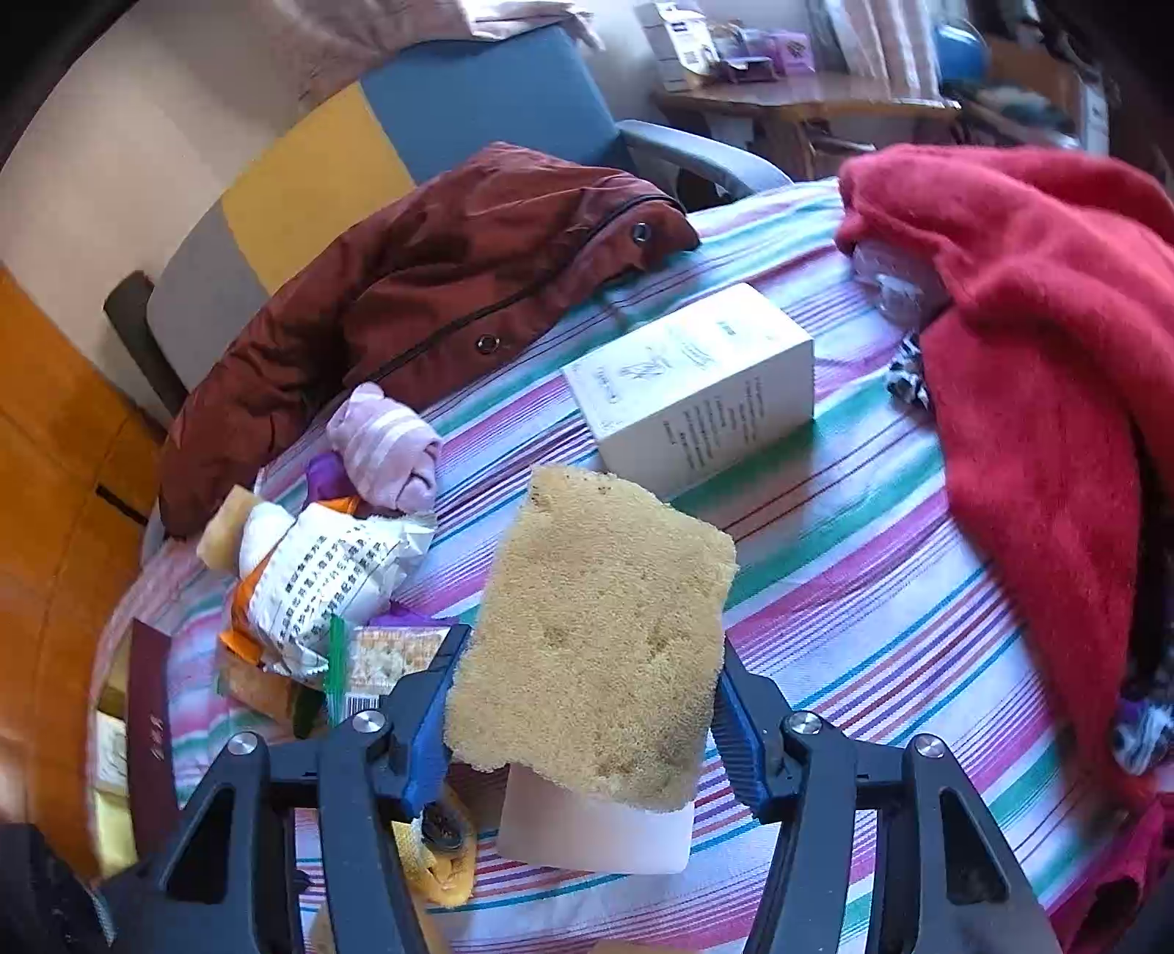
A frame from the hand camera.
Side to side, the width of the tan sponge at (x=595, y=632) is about 6 cm.
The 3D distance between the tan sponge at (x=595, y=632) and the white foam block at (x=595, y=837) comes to 6 cm.
